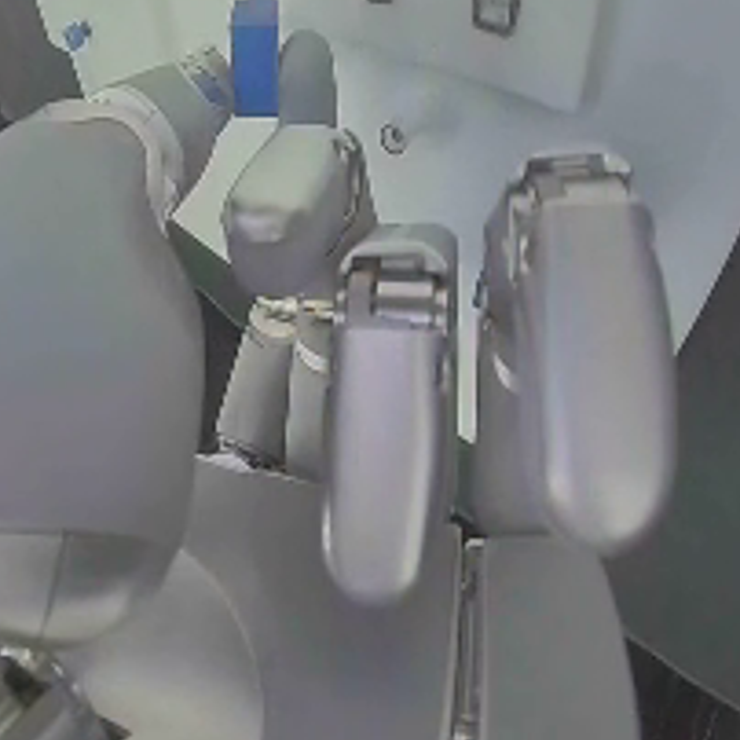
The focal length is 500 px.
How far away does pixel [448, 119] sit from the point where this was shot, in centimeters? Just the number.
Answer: 15.4
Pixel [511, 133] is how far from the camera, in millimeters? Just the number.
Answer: 144
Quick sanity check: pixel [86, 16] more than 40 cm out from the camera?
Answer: no
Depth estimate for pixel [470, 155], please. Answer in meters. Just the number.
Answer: 0.159
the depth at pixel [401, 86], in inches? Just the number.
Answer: 6.1
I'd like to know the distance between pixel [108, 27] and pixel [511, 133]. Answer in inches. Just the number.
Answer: 8.3
